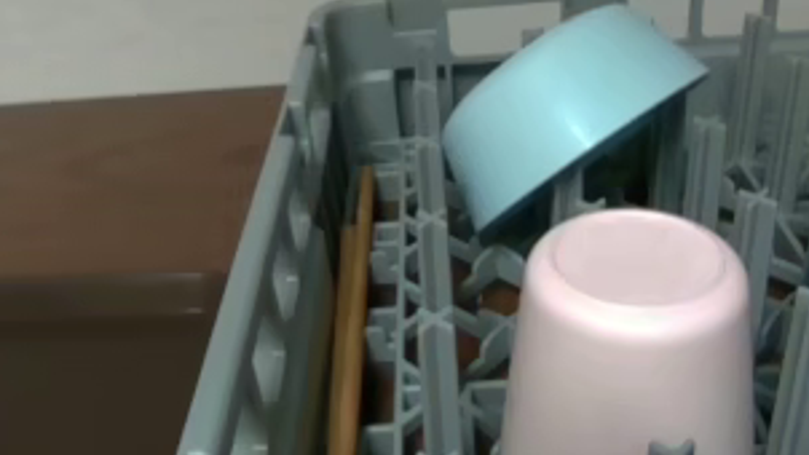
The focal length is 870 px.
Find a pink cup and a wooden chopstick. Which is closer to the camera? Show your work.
Pink cup: pixel (628, 376), depth ≈ 21.3 cm
Wooden chopstick: pixel (354, 236), depth ≈ 40.8 cm
Comparison: 21.3 < 40.8
Answer: pink cup
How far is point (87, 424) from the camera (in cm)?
34.8
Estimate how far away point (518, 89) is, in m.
0.34
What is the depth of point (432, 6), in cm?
46.9
